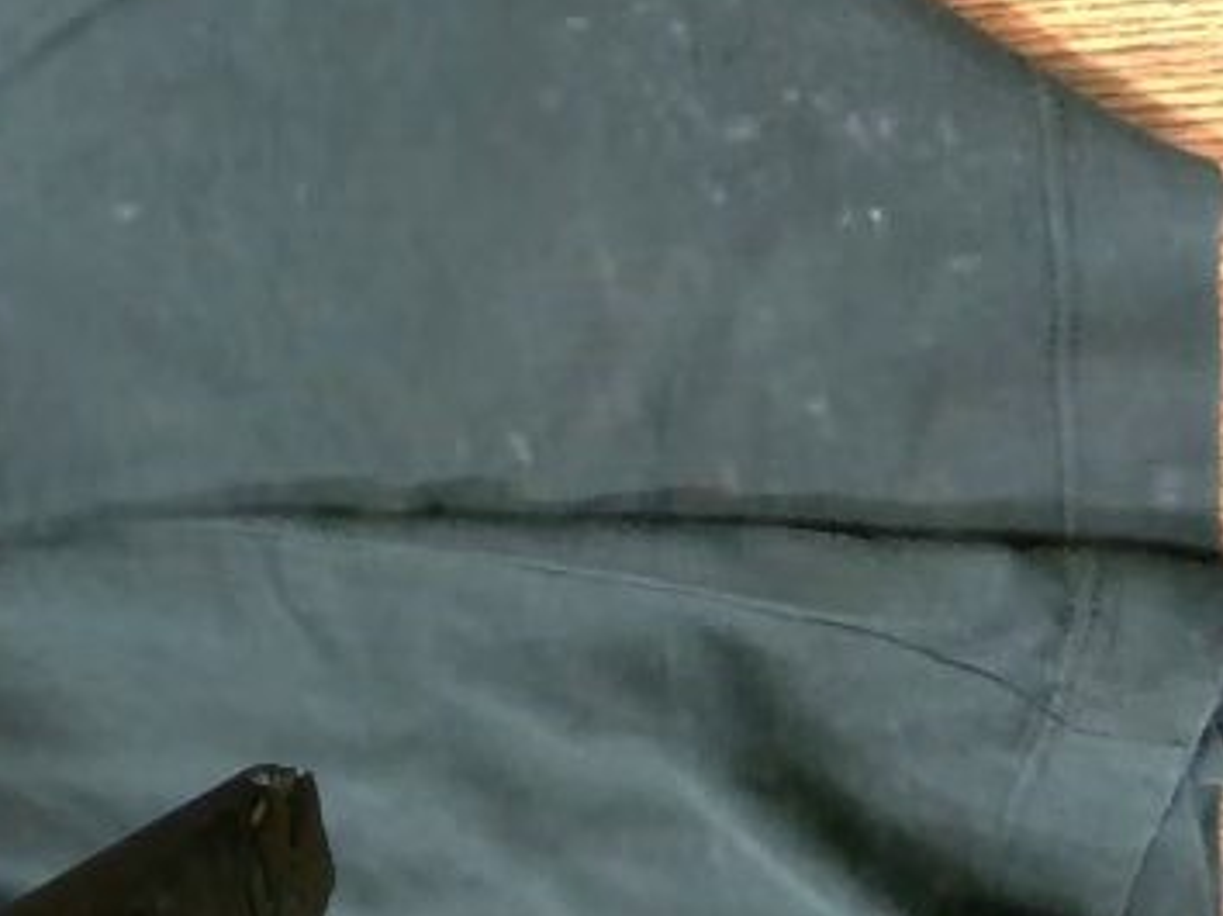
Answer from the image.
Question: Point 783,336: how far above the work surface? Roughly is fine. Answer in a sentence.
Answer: It's 0 cm up.

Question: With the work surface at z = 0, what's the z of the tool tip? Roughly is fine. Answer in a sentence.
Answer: The tips are 10 cm up.

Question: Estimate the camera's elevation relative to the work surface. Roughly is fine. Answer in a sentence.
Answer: The camera is at 18 cm.

